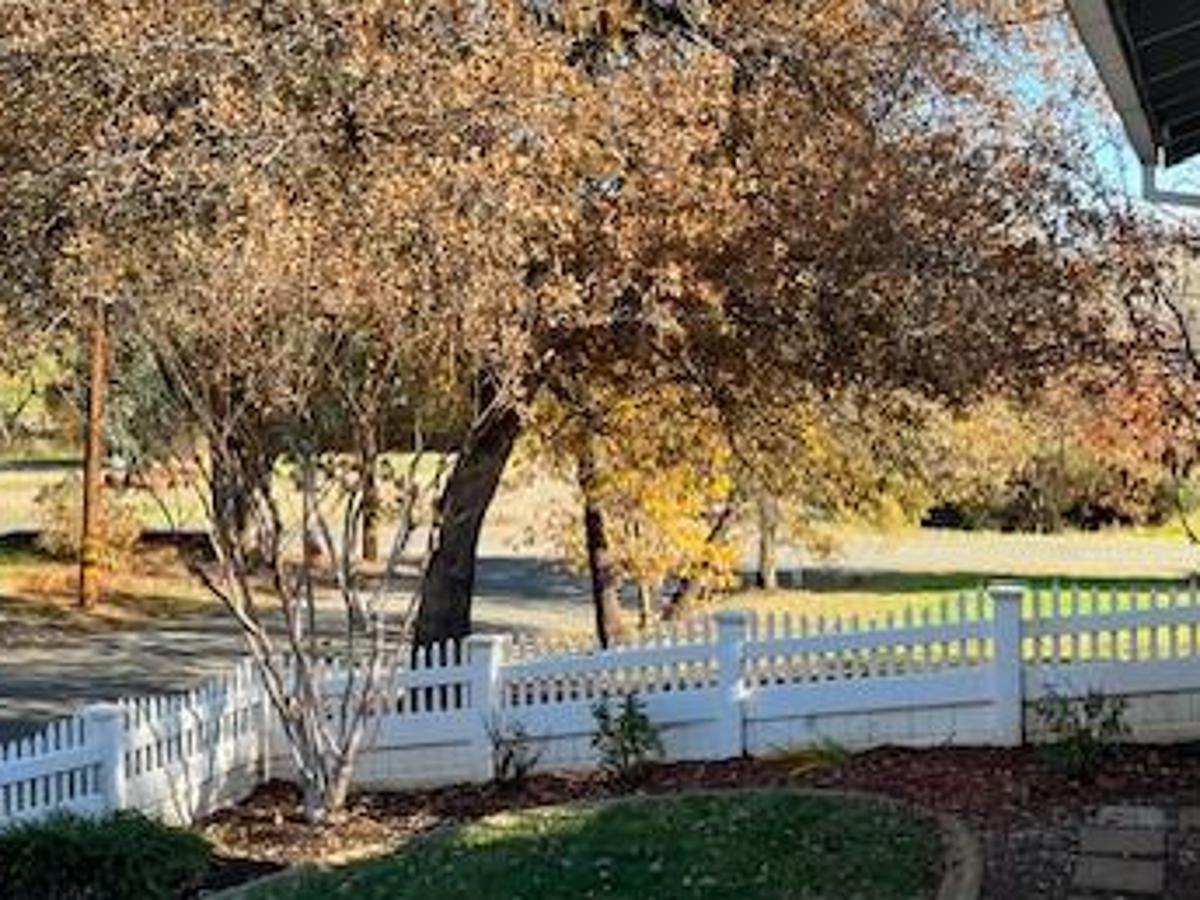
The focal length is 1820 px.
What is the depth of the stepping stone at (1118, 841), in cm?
805.9
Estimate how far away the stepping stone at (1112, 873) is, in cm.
746.9
